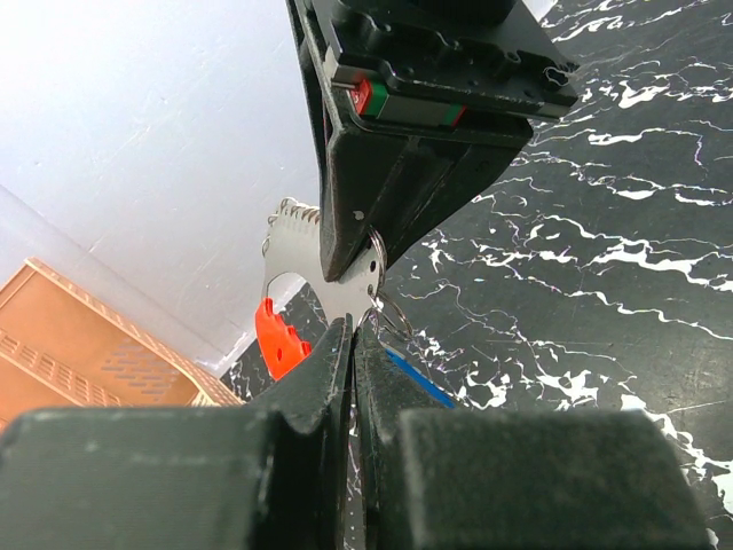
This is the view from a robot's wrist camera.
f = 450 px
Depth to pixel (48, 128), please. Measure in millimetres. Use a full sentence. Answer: The estimated depth of pixel (48, 128) from the camera is 519 millimetres.
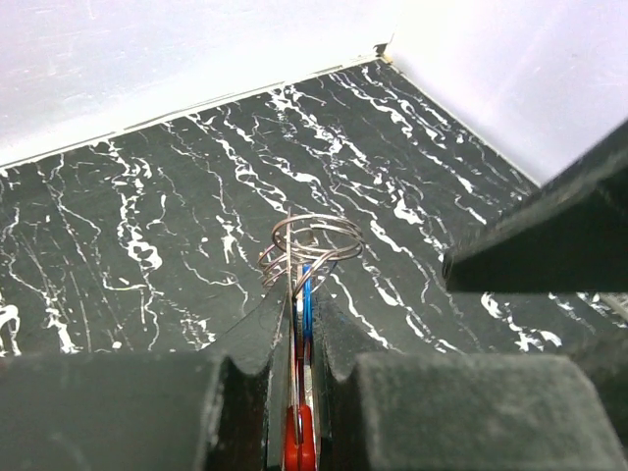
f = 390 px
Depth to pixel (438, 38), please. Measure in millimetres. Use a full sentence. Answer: The estimated depth of pixel (438, 38) from the camera is 673 millimetres.
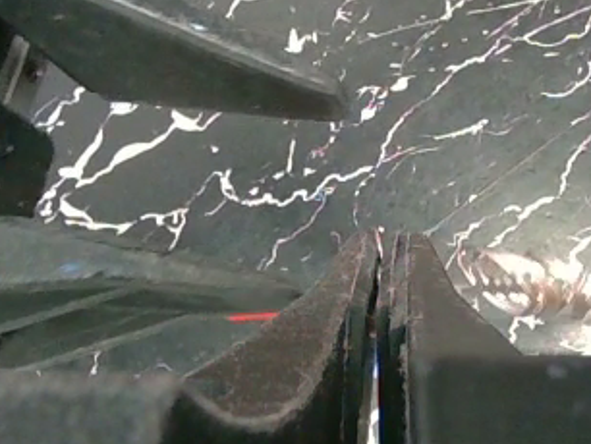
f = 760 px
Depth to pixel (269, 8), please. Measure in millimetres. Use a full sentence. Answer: The estimated depth of pixel (269, 8) from the camera is 410 millimetres.
